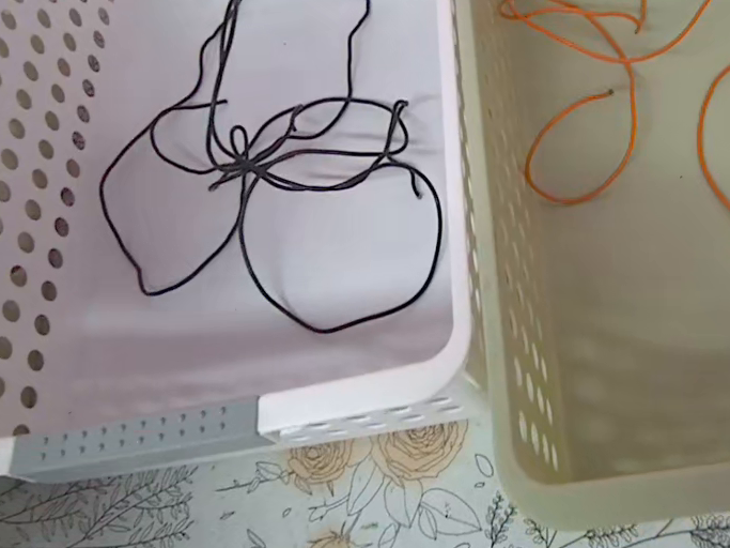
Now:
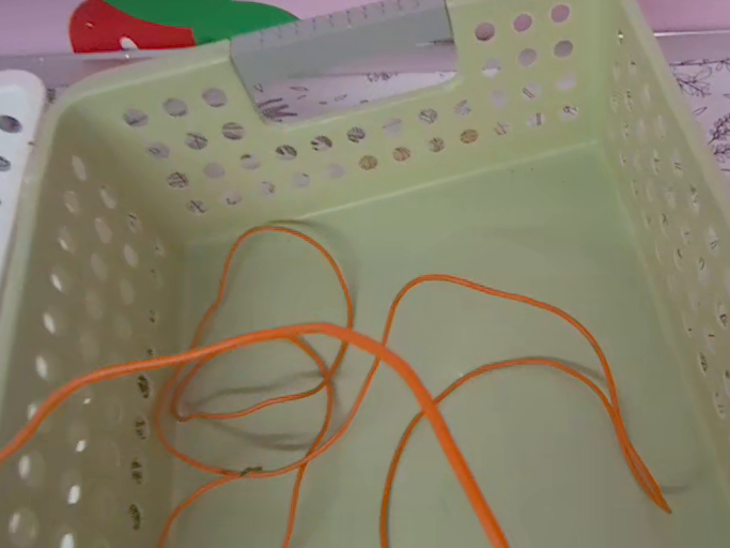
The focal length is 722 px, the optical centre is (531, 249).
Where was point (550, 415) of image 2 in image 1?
out of view
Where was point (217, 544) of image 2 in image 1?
[566, 154]
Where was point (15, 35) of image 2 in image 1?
out of view
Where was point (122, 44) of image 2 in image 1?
out of view
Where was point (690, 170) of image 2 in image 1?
out of view
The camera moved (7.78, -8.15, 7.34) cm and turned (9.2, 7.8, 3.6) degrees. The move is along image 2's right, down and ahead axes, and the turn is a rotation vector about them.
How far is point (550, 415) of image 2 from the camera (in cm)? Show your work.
In image 1: out of view, so can't triangulate
Depth by eye ≈ 26.1 cm
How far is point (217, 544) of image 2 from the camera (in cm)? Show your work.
In image 1: (566, 154)
Lens distortion: small, but non-square pixels can throw off triangulation
Depth by eye ≈ 24.5 cm
